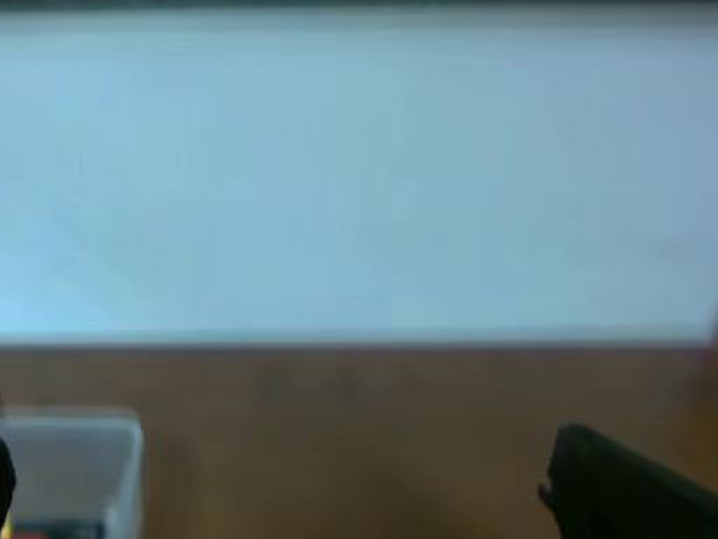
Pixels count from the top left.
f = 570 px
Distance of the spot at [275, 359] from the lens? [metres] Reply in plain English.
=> From the lens, the spot at [275, 359] is about 0.667 m away.
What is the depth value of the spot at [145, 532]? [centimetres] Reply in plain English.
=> In this image, the depth of the spot at [145, 532] is roughly 45.1 cm.
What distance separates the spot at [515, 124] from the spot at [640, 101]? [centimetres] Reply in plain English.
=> The Euclidean distance from the spot at [515, 124] to the spot at [640, 101] measures 12.2 cm.
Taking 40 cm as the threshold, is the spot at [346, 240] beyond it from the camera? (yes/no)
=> Yes.
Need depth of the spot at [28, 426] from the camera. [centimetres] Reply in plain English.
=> The spot at [28, 426] sits 41.1 cm from the camera.
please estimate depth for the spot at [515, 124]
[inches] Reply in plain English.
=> From where the picture was taken, the spot at [515, 124] is about 23.5 in away.
